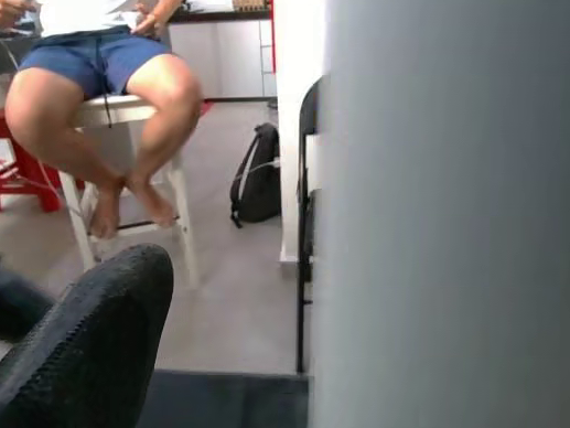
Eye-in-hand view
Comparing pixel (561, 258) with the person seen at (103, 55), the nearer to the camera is pixel (561, 258).
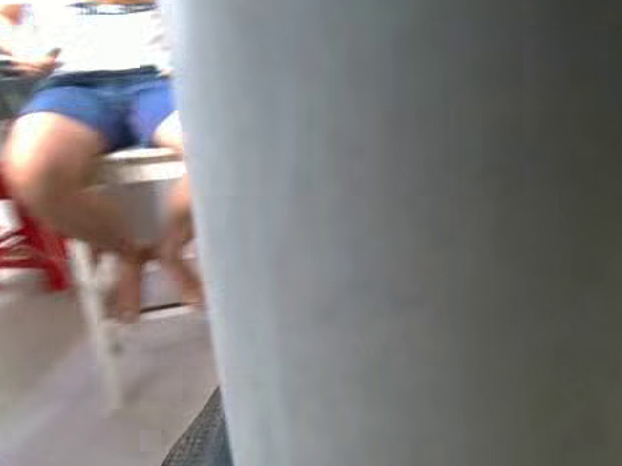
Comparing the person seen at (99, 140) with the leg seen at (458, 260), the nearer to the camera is the leg.
